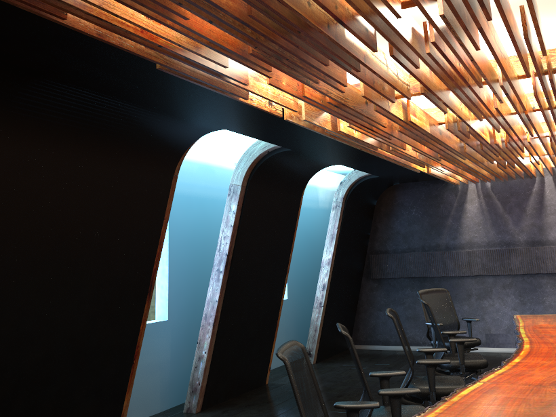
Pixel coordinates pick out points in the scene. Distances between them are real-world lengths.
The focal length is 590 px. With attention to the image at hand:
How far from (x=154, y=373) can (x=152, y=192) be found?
2.71 m

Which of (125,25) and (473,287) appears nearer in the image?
(125,25)

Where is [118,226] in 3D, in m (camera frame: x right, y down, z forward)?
(-1.48, 0.15, 5.69)

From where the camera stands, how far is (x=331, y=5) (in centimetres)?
284

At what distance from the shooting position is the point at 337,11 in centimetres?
291

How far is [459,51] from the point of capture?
357 centimetres

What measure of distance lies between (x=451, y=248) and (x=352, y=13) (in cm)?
860

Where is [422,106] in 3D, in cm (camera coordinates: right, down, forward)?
(184, -130, 744)

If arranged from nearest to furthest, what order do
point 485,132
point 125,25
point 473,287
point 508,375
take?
point 125,25, point 508,375, point 485,132, point 473,287

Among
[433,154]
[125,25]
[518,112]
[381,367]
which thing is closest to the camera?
[125,25]

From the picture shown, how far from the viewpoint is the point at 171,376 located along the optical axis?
26.1 ft

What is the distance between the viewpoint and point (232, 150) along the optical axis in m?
9.54

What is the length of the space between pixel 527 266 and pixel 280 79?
785 centimetres

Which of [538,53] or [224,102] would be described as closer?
[538,53]

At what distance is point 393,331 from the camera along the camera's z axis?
11.5m

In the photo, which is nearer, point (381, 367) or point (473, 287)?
point (381, 367)

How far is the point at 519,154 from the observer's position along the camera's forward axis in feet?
24.8

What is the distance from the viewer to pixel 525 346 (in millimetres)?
5881

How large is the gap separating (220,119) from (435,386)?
10.1ft

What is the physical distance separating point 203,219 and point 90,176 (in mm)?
3559

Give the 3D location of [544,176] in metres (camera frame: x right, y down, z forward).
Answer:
(4.58, -0.54, 10.11)

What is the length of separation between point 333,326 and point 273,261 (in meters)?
2.99

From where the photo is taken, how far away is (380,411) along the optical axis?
4761mm
